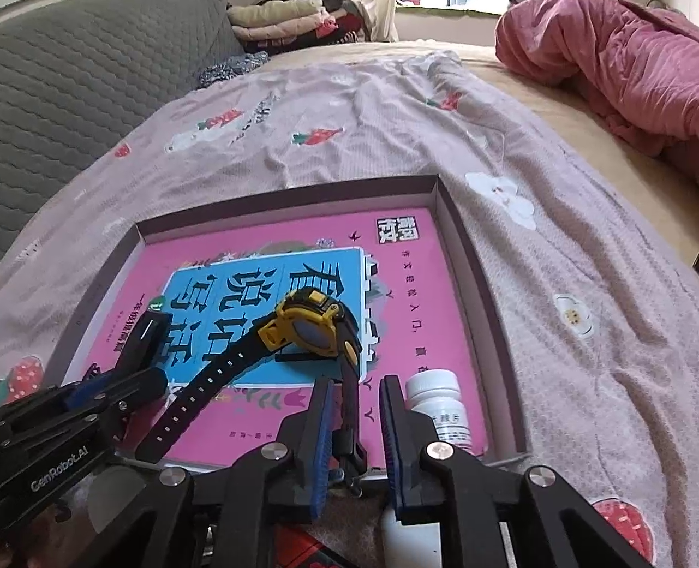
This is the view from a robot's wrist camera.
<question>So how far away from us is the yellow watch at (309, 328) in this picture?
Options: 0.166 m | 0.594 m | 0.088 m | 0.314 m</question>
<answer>0.166 m</answer>
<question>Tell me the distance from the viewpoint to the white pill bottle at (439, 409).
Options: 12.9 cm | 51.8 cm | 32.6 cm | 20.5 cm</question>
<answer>12.9 cm</answer>
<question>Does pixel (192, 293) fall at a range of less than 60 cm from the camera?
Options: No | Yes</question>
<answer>Yes</answer>
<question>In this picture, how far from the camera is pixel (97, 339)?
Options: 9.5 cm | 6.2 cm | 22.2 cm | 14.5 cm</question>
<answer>22.2 cm</answer>
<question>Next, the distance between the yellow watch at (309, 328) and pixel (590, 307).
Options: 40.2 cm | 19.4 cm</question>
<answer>19.4 cm</answer>
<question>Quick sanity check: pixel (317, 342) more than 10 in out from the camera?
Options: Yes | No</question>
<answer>No</answer>
